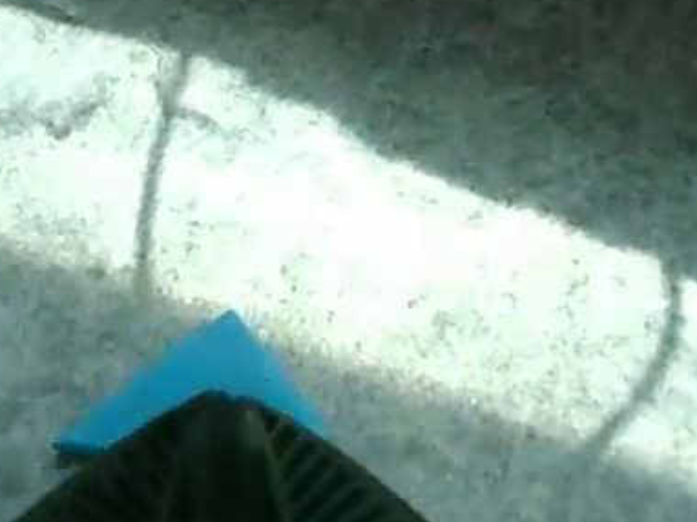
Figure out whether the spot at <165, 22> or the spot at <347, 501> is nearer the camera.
the spot at <347, 501>
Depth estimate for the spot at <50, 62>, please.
approximately 15.4 cm
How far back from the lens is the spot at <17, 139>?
approximately 14.6 cm
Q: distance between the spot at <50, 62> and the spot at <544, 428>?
approximately 11.1 cm
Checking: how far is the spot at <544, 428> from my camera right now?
approximately 13.2 cm
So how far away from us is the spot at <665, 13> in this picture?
approximately 17.5 cm
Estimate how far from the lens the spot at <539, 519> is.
approximately 12.6 cm
